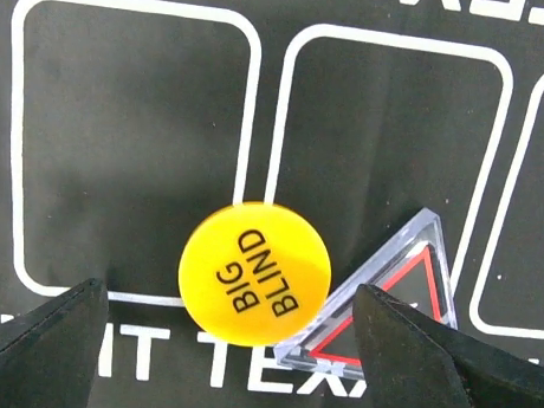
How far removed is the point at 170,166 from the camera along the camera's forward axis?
14.5cm

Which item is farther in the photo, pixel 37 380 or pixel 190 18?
pixel 190 18

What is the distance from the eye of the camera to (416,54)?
0.476 feet

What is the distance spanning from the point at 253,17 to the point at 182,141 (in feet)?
0.136

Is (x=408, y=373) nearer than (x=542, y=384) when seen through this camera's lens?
No

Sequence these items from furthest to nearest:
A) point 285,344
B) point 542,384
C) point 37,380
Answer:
1. point 285,344
2. point 37,380
3. point 542,384

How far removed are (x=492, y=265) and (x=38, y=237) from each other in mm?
154

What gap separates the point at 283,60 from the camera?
141 millimetres

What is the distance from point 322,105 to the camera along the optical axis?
0.146 metres

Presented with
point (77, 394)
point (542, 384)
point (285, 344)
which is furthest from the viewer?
point (285, 344)

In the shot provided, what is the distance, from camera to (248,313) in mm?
154

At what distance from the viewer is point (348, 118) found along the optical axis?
0.147 meters

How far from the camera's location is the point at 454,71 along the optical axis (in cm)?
14.8

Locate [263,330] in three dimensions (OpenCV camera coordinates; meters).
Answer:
(-0.003, 0.043, 0.157)

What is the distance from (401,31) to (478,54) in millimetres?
25

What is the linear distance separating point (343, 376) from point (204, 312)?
58 mm

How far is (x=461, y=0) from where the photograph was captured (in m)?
0.143

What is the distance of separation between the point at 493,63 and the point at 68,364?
0.149 metres

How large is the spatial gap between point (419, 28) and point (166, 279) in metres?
0.111

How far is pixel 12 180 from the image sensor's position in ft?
0.459

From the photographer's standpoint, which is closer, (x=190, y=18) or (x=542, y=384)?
(x=542, y=384)

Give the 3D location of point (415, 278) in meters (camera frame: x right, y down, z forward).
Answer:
(0.048, 0.025, 0.158)

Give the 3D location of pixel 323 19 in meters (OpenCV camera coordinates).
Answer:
(0.015, -0.053, 0.140)
